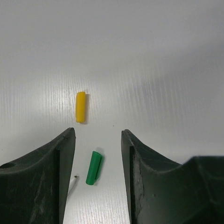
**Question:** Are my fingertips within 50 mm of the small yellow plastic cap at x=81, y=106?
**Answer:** No.

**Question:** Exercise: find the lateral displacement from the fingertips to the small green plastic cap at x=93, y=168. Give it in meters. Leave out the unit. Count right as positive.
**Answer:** -0.012

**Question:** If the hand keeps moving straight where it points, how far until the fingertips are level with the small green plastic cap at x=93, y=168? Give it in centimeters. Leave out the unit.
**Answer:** 0.8

